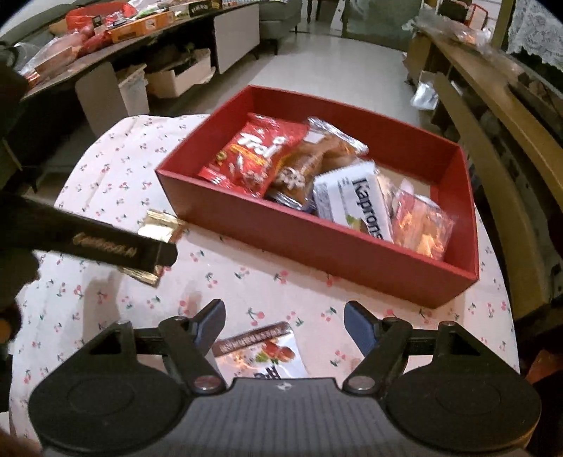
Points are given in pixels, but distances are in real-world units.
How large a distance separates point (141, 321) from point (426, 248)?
259 mm

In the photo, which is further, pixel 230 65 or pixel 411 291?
pixel 230 65

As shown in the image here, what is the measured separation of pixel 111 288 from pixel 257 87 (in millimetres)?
291

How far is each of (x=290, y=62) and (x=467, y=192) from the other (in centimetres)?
146.7

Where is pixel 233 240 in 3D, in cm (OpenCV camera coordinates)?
(-4.8, -0.3, 25.1)

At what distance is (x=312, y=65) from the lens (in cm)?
124.9

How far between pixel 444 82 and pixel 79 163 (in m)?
0.847

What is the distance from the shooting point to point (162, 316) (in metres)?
0.208

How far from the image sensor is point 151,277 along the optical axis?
225 millimetres

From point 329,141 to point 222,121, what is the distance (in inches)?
4.87

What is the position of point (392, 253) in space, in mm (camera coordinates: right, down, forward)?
(77, 7, 175)

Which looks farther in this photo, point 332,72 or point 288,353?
point 332,72

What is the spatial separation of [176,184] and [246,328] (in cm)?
13.5

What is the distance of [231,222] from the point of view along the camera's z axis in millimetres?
226

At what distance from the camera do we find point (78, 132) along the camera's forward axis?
0.428 metres

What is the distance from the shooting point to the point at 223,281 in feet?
0.752

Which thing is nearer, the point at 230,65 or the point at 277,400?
the point at 277,400

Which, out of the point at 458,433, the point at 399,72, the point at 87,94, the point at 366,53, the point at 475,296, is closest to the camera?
the point at 458,433

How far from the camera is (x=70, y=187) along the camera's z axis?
28.5 cm

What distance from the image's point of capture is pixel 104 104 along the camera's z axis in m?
0.414

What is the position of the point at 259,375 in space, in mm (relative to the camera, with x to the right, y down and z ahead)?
(-19, 101, 183)

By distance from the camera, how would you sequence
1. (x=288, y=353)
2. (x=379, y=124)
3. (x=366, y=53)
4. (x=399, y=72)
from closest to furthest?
(x=288, y=353) < (x=379, y=124) < (x=399, y=72) < (x=366, y=53)

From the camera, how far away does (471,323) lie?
0.208m
